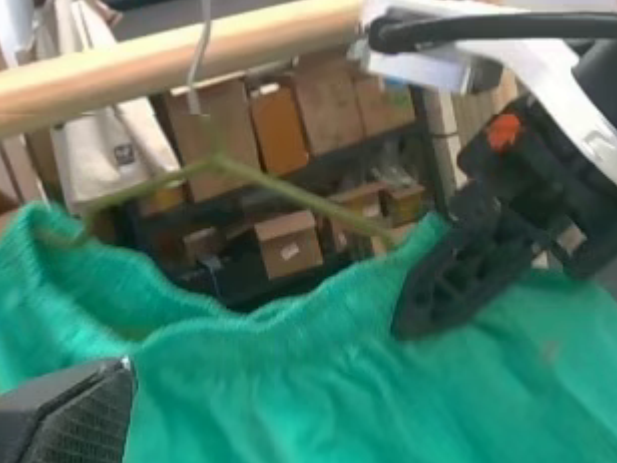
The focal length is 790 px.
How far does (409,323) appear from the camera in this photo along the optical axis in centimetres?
29.5

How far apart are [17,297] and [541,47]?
225 mm

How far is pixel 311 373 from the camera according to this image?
315mm

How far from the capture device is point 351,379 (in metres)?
0.31

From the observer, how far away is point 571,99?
25.2 centimetres

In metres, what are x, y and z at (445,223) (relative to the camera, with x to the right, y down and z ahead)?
(0.050, -0.002, 0.289)

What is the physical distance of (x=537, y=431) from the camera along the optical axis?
0.940 ft

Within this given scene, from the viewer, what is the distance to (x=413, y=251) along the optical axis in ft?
0.98

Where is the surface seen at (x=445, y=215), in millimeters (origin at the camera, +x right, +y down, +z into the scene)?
(50, -5, 289)

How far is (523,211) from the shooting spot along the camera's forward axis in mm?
272

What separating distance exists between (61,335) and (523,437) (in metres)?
0.19

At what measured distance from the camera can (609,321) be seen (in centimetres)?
28.5

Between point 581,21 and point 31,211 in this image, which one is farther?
point 31,211

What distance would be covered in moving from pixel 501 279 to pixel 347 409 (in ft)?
0.27

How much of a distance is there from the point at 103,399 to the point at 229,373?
22.7cm

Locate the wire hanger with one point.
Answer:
(213, 161)
